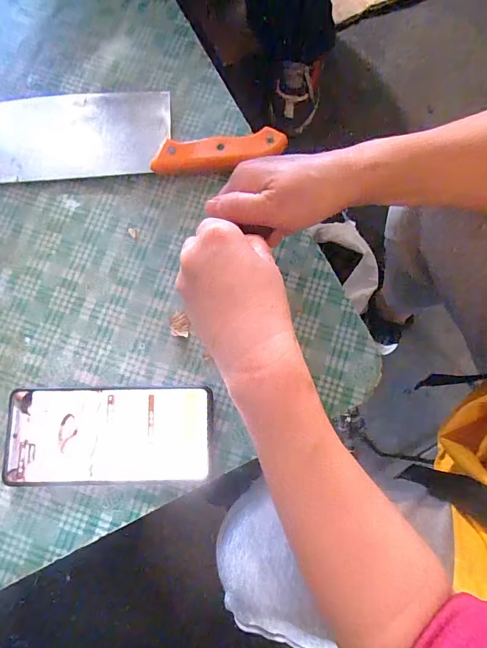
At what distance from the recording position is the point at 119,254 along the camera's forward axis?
0.353 metres

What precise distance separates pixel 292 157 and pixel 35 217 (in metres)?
0.241

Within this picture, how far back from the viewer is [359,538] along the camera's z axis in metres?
0.203

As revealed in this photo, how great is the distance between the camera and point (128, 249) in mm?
354

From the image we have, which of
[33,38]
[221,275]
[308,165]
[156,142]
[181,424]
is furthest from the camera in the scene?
[33,38]

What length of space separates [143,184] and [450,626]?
399 millimetres

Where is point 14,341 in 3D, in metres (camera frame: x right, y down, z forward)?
(-0.200, 0.017, 0.325)

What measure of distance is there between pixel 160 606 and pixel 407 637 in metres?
0.689

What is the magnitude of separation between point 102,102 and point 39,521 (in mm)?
387

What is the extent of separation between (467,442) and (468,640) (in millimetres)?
230

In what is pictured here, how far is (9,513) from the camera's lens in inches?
11.22

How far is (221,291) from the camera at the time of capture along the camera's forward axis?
0.730 feet

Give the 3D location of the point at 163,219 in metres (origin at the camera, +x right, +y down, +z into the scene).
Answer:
(-0.075, -0.095, 0.364)

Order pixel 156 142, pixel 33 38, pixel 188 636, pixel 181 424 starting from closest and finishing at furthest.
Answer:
pixel 181 424
pixel 156 142
pixel 33 38
pixel 188 636

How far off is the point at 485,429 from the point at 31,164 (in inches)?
20.07

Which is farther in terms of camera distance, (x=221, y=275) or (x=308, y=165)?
(x=308, y=165)

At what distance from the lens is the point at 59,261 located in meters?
0.347

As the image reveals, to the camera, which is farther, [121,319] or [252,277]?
[121,319]

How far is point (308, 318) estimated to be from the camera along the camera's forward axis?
34.0 centimetres

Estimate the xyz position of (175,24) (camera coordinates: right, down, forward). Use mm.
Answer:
(-70, -305, 421)

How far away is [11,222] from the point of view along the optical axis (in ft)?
1.165

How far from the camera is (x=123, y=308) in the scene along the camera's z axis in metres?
0.338

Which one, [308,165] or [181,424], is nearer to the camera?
[308,165]
